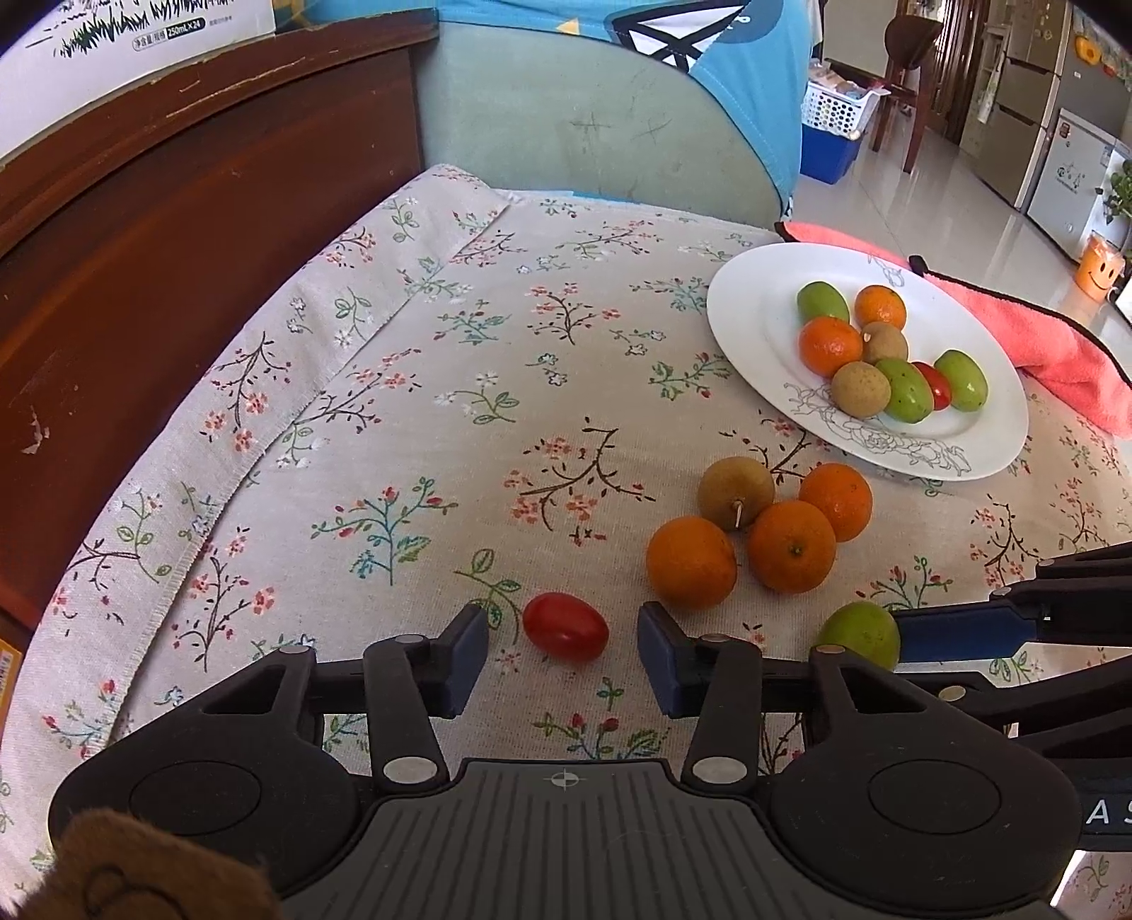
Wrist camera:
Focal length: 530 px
I need the length of the small red cherry tomato at (559, 624). Answer in cm. Roughly is fine. Return JSON.
Answer:
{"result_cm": 3}
Could you tell me whether the small red cherry tomato at (559, 624) would fit into a gap 5 cm wide? Return JSON.
Answer:
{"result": true}
What's the depth of the white plate in this frame, in cm? Roughly is fine. Return JSON.
Answer:
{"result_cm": 28}
